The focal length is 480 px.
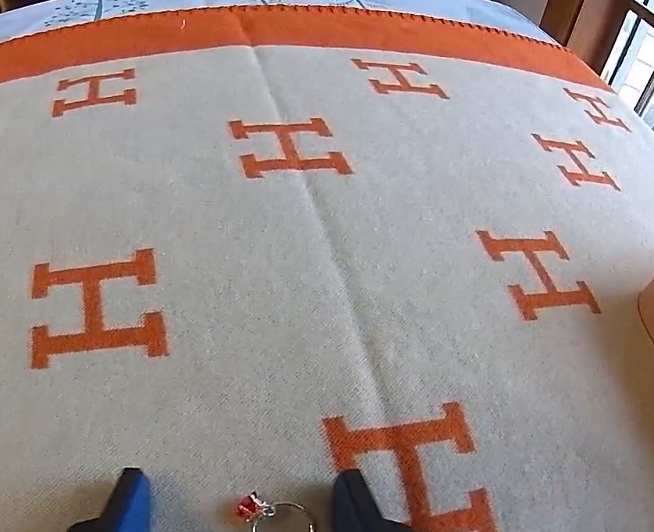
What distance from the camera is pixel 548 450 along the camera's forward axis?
138mm

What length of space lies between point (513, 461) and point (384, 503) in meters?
0.046

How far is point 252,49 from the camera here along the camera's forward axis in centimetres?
27.2

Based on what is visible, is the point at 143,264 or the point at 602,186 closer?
the point at 143,264

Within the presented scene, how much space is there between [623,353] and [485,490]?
0.307ft

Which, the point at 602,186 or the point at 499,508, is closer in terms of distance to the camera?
the point at 499,508

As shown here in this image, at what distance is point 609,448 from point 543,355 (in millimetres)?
42

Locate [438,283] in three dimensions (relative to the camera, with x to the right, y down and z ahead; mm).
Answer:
(41, 5, 173)

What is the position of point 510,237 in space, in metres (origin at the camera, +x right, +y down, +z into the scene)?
(0.079, -0.015, 0.197)

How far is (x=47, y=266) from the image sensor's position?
151mm

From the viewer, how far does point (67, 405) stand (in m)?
0.121

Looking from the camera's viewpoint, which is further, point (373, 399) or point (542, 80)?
point (542, 80)

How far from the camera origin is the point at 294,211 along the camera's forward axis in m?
0.184

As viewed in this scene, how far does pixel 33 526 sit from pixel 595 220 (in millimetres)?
269

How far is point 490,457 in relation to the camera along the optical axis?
133mm

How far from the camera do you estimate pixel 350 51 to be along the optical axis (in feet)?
0.944

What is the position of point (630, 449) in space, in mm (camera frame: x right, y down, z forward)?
(117, 59, 144)

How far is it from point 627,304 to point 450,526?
0.138 meters

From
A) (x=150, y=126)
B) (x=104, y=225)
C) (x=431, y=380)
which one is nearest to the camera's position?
(x=431, y=380)

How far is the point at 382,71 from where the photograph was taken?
0.902ft

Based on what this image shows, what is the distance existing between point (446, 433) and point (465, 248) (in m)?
0.079

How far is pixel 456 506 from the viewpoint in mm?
122

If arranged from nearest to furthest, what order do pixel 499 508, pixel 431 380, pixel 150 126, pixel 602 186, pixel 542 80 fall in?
1. pixel 499 508
2. pixel 431 380
3. pixel 150 126
4. pixel 602 186
5. pixel 542 80
